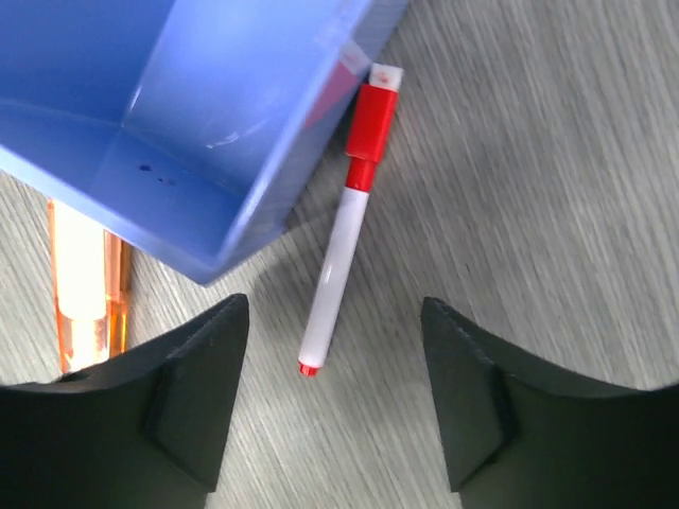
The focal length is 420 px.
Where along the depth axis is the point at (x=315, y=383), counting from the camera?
~16.4 centimeters.
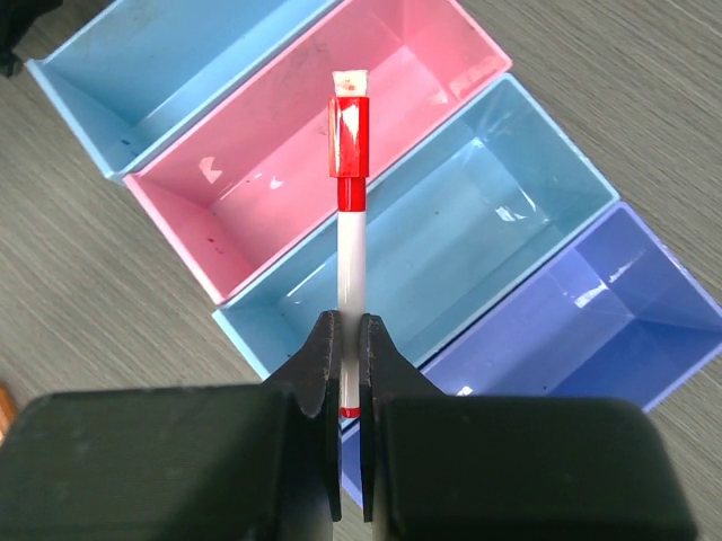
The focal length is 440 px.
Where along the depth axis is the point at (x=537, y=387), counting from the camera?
~25.1 centimeters.
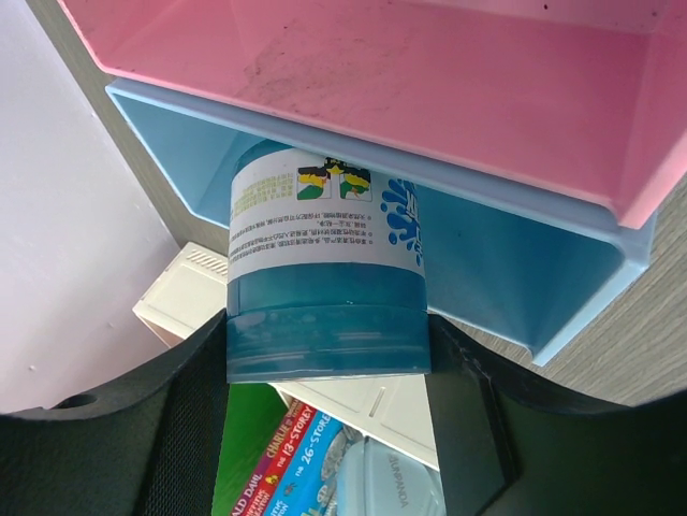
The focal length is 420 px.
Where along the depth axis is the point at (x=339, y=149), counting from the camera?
~11.2 centimeters.
